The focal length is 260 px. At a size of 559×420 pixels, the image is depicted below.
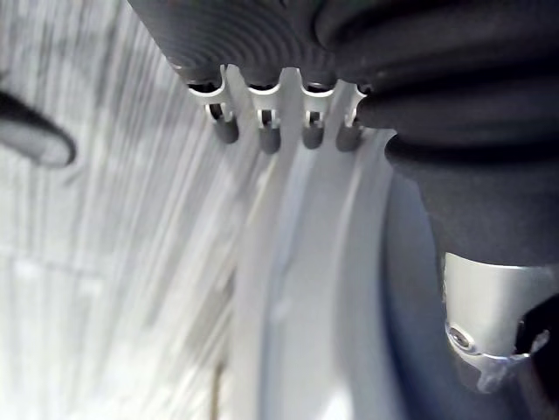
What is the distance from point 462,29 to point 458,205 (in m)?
0.04

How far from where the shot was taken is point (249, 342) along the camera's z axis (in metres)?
0.18

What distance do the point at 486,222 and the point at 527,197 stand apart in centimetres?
1.0

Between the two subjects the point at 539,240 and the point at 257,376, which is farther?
the point at 257,376

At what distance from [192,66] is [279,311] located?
14.4 centimetres

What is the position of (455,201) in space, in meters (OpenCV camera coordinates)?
(0.040, -0.004, 0.064)

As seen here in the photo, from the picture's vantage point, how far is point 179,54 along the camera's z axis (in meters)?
0.09

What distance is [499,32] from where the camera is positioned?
0.150 ft

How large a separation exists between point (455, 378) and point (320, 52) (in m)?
0.23

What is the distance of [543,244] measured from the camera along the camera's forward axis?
0.06m

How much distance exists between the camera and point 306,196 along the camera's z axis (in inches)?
6.72

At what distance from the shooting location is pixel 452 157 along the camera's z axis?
0.200ft

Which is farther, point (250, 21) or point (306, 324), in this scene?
point (306, 324)

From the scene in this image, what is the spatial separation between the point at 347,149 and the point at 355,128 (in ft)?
0.07

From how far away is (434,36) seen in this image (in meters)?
0.05

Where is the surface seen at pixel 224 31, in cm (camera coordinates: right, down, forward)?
(-1.8, -5.4, 7.7)

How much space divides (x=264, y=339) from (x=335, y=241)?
8.1cm

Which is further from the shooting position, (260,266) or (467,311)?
(260,266)

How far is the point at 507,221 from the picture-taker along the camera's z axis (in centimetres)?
6.0

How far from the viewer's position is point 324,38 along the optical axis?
7.0 centimetres

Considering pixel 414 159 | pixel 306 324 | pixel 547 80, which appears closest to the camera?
pixel 547 80

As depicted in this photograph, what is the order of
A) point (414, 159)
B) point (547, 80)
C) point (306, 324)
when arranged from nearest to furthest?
1. point (547, 80)
2. point (414, 159)
3. point (306, 324)

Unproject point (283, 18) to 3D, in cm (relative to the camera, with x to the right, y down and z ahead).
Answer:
(-0.1, -5.3, 7.2)
